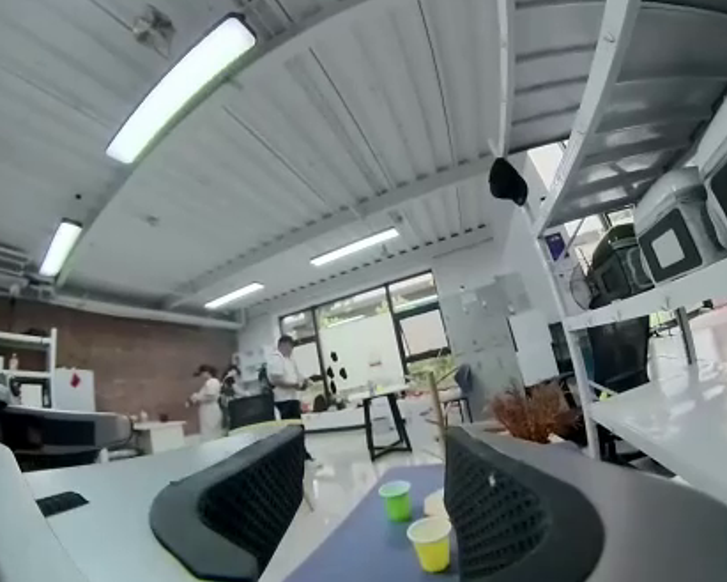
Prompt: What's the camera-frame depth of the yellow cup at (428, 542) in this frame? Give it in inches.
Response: about 12.4in

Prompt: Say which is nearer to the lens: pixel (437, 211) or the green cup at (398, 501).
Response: the green cup at (398, 501)

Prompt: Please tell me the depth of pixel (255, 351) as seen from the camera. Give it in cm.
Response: about 500.8cm

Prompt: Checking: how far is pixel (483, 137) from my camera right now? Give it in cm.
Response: about 229.3cm

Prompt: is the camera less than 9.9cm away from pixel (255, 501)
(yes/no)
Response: yes

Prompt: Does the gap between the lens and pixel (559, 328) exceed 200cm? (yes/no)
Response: yes

